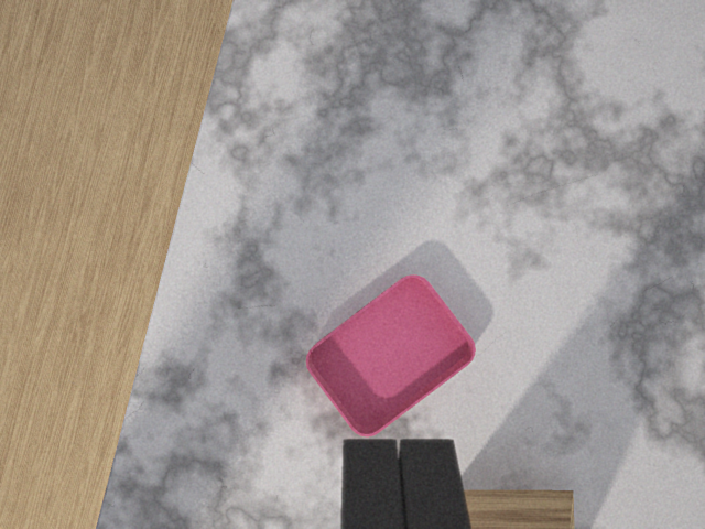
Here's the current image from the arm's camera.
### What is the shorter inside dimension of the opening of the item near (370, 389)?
6.4 cm

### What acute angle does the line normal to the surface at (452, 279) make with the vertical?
0 degrees

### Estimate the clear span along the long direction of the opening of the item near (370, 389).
9.1 cm

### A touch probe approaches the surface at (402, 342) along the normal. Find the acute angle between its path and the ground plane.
90 degrees

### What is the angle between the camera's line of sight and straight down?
3 degrees

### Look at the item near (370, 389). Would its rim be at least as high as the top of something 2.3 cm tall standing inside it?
No

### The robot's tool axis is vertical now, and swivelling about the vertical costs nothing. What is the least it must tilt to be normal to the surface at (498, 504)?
90 degrees

